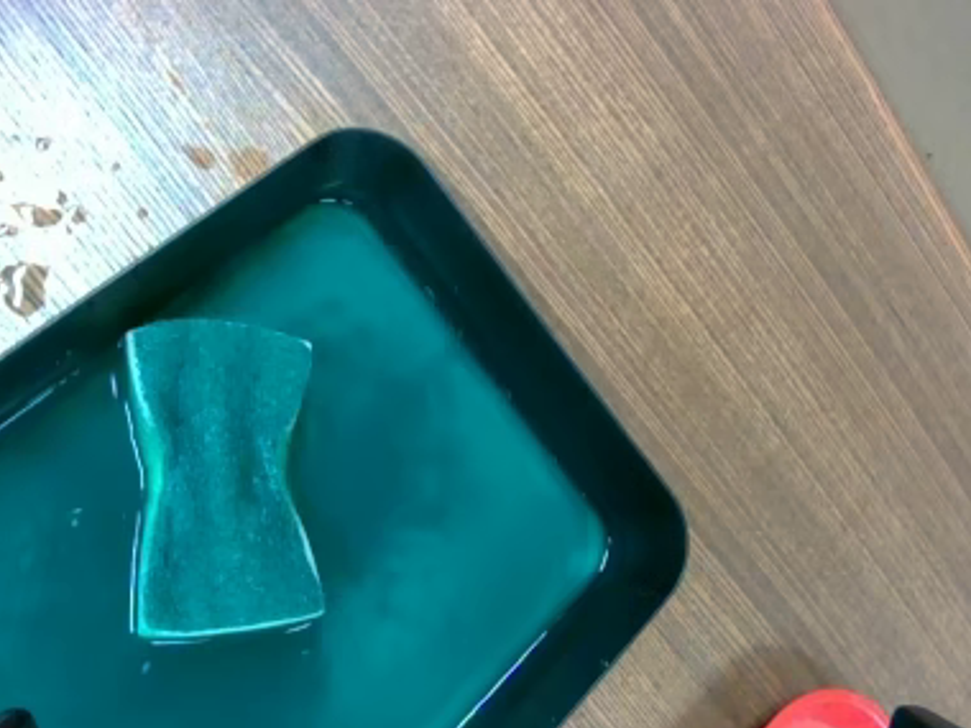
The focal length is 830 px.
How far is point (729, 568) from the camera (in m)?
0.35
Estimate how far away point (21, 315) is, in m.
0.25
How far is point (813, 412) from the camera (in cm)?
37.9
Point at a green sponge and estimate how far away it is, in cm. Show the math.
Position in the image: (218, 374)
Opposite edges: (220, 324), (229, 633)
Apparent size = sqrt((229 - 220)**2 + (633 - 324)**2) = 309 px
Actual size ~ 8.8 cm
Distance = focal length * actual size / apparent size = 830 * 8.8 / 309 = 23.6 cm
